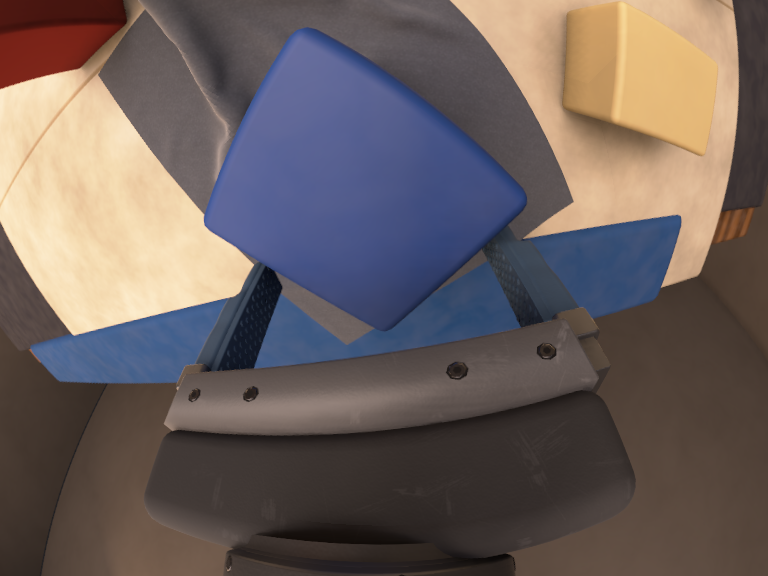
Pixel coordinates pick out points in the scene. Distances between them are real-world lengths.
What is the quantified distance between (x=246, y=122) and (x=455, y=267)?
9.2cm

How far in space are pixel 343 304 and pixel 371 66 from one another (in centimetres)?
9.3

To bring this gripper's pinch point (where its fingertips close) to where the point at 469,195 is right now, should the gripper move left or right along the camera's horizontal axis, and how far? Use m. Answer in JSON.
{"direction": "right", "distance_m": 0.034}

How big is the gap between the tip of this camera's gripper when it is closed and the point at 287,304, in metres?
0.215

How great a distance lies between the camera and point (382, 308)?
12.9cm

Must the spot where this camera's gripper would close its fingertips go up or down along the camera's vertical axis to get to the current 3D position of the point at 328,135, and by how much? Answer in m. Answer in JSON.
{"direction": "up", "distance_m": 0.030}

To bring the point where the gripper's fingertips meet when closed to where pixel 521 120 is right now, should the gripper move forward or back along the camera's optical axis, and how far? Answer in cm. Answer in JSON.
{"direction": "forward", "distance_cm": 6.8}

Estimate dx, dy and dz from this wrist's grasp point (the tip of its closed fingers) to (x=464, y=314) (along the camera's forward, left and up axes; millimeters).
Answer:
(199, -101, -50)

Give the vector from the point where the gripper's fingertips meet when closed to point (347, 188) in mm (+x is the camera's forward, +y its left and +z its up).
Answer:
(-57, 7, 15)

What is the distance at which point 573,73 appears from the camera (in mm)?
174

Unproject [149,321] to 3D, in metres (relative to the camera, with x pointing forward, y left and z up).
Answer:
(0.359, 0.353, -0.050)

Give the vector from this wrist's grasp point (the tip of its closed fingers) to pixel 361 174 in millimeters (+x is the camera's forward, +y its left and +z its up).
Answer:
(-60, 2, 19)

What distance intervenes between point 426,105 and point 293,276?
0.083 m

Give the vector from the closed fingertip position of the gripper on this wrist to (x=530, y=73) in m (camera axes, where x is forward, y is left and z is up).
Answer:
(0.040, -0.132, 0.167)

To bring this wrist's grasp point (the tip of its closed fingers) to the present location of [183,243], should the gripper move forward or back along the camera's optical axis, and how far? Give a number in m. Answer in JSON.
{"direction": "forward", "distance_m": 0.136}

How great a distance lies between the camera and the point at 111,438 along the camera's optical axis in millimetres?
1130

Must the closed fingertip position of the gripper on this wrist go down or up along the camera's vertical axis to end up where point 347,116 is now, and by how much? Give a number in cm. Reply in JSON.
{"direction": "up", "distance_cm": 3.4}

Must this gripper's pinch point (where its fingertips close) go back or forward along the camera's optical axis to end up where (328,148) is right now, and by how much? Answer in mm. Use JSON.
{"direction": "back", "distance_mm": 66}

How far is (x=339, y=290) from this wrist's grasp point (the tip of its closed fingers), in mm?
37

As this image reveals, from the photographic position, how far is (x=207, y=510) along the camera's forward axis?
0.141 feet
